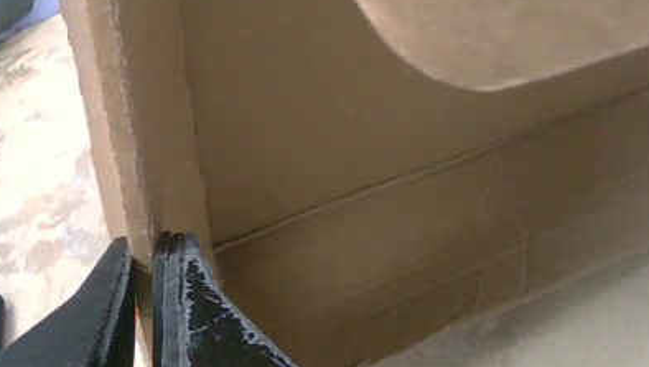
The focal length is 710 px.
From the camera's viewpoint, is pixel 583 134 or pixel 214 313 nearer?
pixel 214 313

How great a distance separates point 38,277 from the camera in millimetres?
306

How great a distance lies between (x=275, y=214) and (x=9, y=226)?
174 mm

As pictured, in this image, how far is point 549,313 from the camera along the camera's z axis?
0.269 meters

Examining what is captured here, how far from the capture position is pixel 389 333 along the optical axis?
252 mm

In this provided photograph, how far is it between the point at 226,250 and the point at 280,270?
0.064 feet

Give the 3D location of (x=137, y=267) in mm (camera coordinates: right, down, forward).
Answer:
(-33, 15, 122)

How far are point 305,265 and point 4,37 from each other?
0.332 meters

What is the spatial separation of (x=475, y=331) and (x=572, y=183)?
67 millimetres

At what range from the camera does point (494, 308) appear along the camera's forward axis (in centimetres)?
26.5

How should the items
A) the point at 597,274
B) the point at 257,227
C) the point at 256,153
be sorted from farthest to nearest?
1. the point at 597,274
2. the point at 257,227
3. the point at 256,153

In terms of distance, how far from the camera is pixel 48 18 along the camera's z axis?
0.462 meters

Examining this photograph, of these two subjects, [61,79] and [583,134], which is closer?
[583,134]

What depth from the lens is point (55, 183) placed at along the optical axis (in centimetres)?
34.5

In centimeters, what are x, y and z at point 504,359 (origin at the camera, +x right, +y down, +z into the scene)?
(5.8, 5.8, 25.9)

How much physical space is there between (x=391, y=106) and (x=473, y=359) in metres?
0.096

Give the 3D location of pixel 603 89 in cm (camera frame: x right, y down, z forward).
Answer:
(10.5, -3.7, 29.4)

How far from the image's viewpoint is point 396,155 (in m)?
0.239

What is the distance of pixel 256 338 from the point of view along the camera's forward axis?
93 millimetres

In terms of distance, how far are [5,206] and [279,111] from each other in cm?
20.9

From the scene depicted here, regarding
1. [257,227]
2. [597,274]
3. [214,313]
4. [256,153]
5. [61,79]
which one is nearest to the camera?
[214,313]

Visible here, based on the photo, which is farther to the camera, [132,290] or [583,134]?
[583,134]

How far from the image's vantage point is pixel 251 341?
9.0 centimetres
